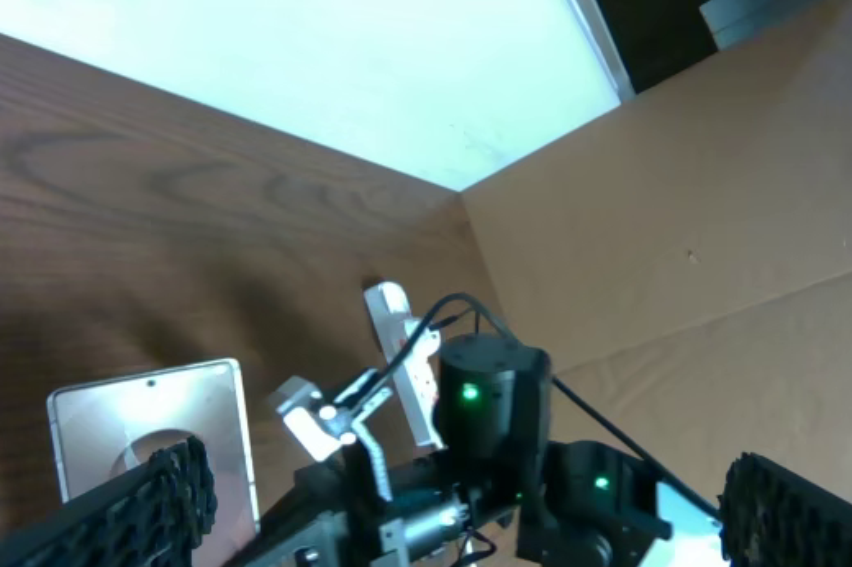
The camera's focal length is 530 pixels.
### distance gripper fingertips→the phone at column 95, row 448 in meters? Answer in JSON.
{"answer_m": 0.227}

